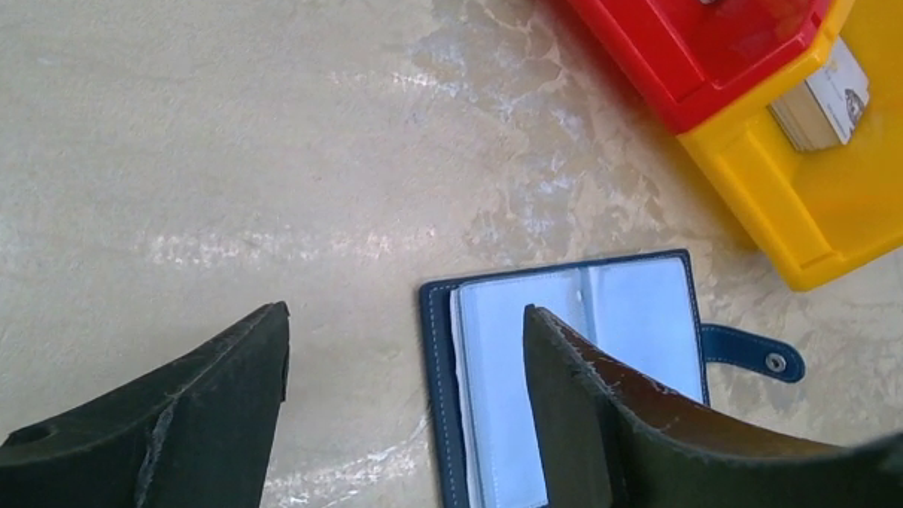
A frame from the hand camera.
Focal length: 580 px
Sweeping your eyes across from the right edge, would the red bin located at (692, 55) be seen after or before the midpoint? before
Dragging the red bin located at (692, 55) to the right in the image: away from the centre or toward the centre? away from the centre
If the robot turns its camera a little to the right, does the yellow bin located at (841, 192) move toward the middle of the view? yes
